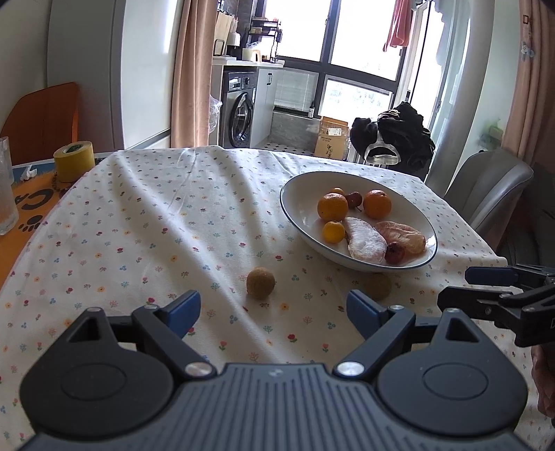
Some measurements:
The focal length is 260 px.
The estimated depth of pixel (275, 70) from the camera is 91 inches.
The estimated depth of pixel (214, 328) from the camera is 7 inches.
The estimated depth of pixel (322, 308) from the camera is 9 inches.
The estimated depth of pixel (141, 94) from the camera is 31 inches.
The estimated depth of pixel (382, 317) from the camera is 4 inches.
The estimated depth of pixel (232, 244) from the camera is 11 inches.
